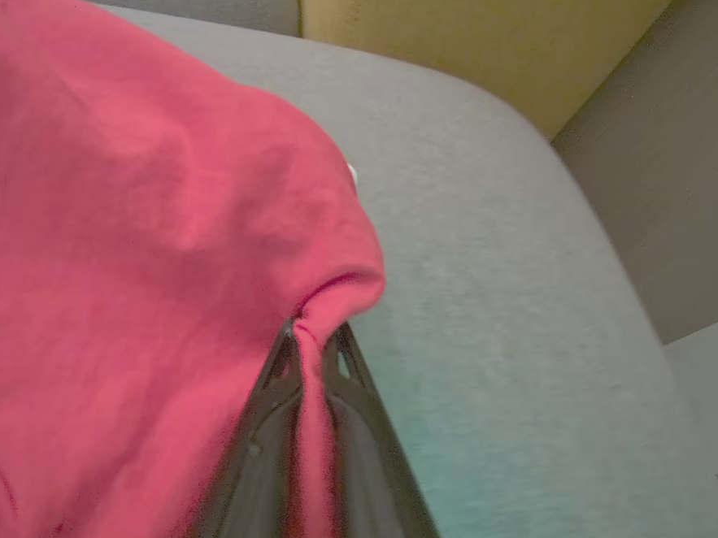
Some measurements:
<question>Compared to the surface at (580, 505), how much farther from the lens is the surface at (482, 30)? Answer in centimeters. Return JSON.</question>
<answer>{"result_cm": 23}</answer>
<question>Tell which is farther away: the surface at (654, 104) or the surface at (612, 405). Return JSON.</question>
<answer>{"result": "surface at (654, 104)"}</answer>
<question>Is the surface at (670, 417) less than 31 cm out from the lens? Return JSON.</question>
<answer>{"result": true}</answer>
